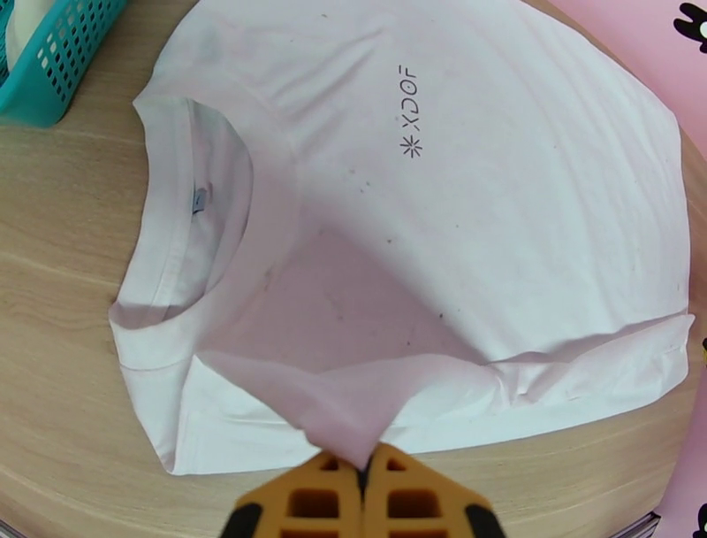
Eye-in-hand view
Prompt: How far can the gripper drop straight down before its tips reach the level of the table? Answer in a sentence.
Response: To bring its tips level with the table, the hand must descend 5.6 inches.

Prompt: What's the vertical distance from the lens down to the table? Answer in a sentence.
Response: The camera is 9.0 inches above the table.

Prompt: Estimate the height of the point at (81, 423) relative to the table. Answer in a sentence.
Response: Measured up from the table, the point at (81, 423) is at 0.0 inches.

